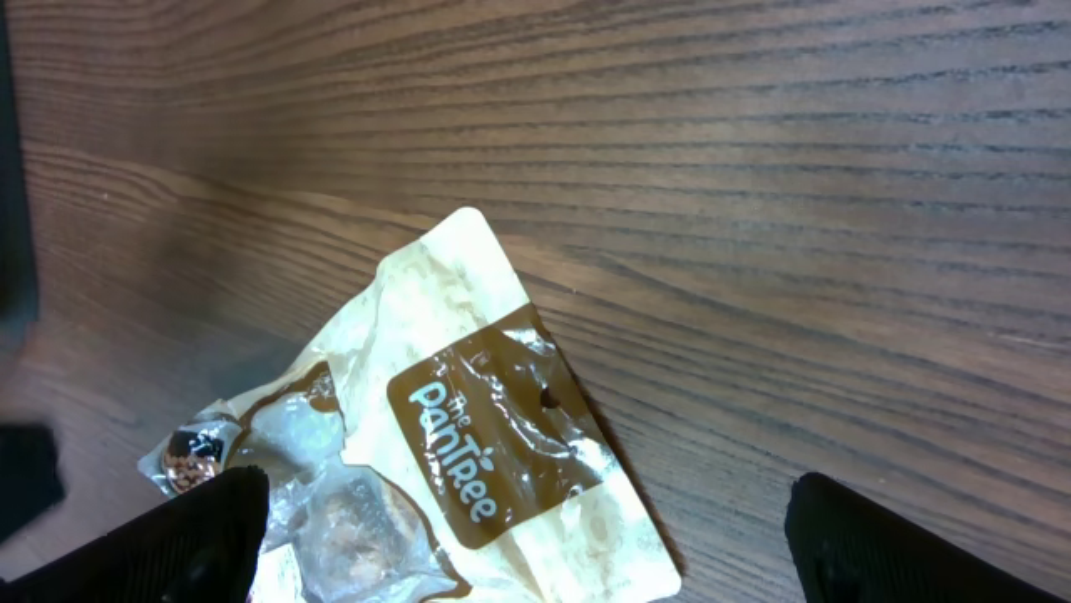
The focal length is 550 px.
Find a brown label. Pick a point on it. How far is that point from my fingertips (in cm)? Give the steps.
Where the fingertips would meet: at (529, 498), depth ~ 9.5 cm
Brown label: at (486, 444), depth ~ 20.5 cm
Ahead = object depth - fingertip depth = 20.5 - 9.5 = 11.0 cm
Right of the fingertips ~ -1.7 cm
Down from the fingertips ~ 2.0 cm
Total distance = sqrt(ahead**2 + right**2 + down**2) = sqrt(11.0**2 + (-1.7)**2 + 2.0**2) = 11.3 cm
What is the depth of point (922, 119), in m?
0.14
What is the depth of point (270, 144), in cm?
24.9
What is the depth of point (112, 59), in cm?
29.8
